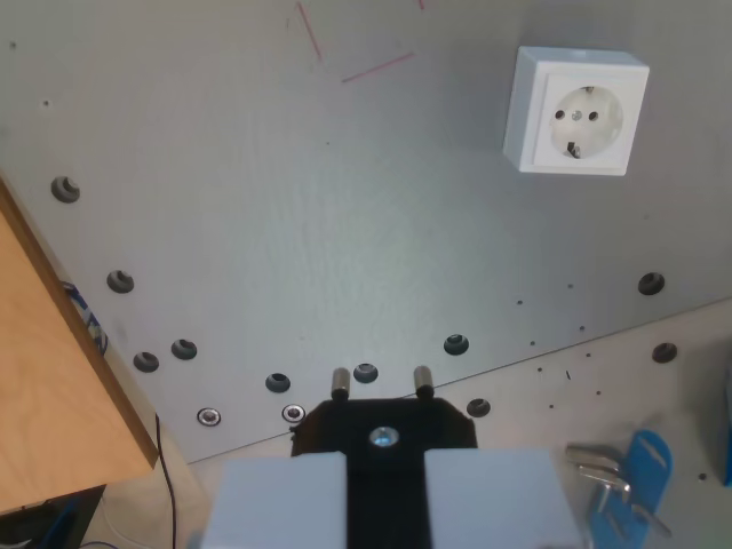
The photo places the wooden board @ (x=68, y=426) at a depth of 54.0 cm.
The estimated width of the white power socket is 7.1 cm.
